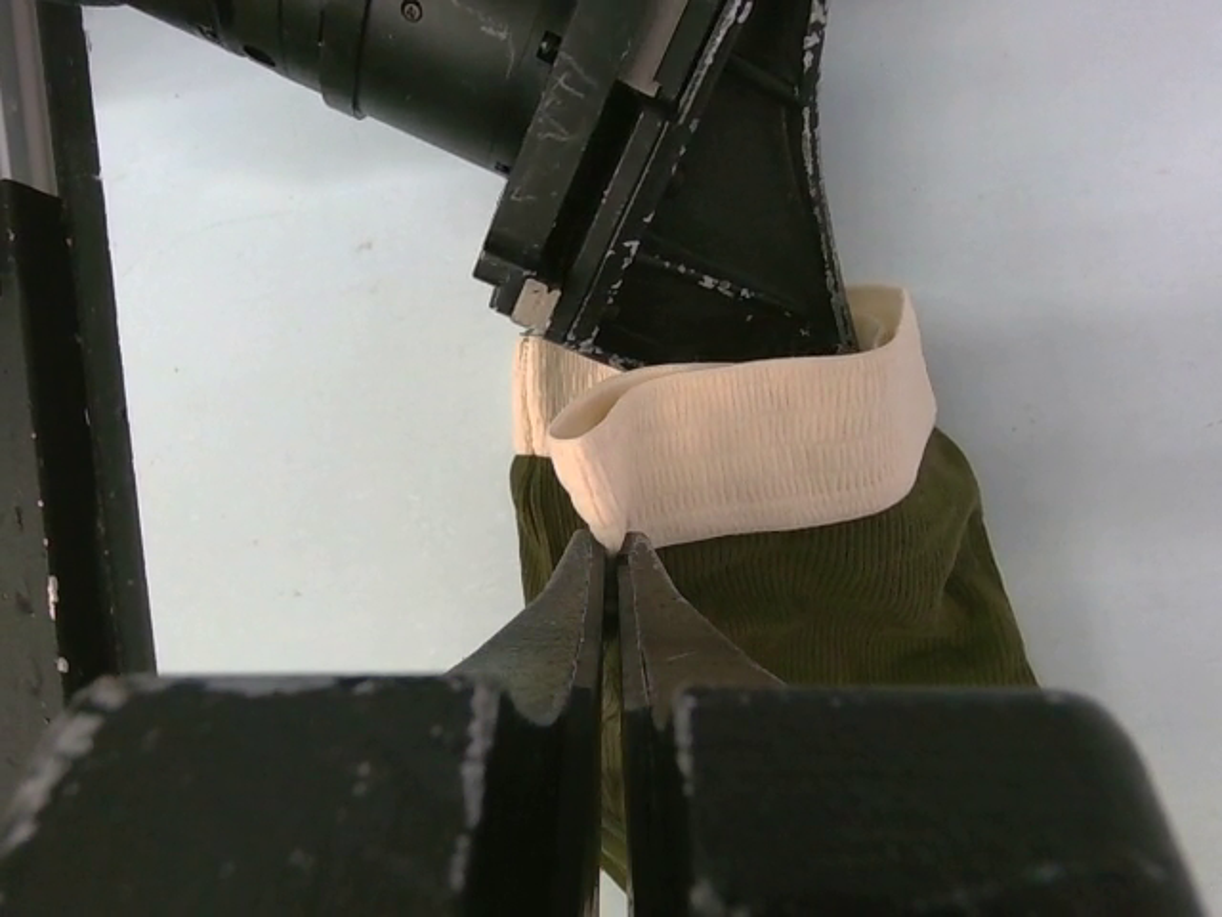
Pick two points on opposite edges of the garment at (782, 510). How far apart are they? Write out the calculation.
Real size ≈ 13.7 cm
Edge pixels: (520, 552), (974, 481)
Size in the image = √((974 − 520)² + (552 − 481)²) = 460 px
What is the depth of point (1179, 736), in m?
0.214
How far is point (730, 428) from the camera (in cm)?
15.5
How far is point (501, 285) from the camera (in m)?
0.139
